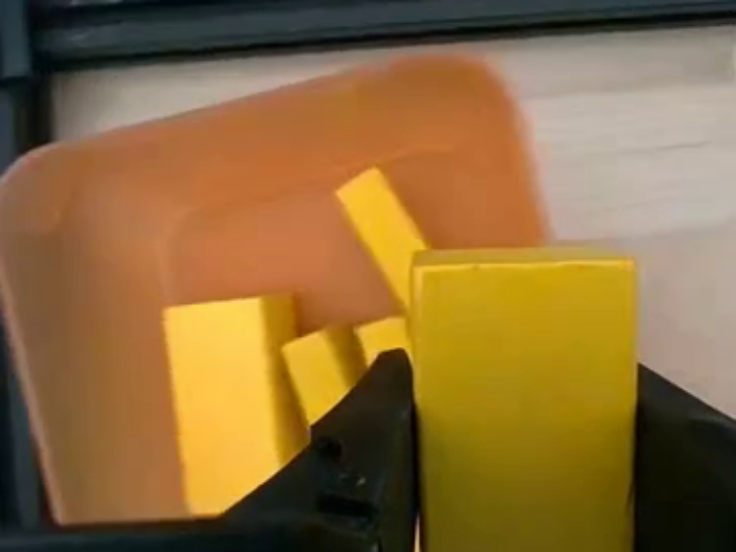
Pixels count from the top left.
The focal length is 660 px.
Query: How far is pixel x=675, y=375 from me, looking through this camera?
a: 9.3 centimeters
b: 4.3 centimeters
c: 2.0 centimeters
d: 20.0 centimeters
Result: d
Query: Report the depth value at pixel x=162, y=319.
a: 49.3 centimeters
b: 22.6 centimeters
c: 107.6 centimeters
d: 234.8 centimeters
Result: b
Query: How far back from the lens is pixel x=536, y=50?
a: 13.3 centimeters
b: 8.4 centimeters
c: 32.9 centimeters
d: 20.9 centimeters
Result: d
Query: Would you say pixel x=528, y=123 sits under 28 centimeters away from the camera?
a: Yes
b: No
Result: a
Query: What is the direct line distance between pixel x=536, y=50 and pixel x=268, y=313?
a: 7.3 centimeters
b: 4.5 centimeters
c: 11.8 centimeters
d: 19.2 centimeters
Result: c
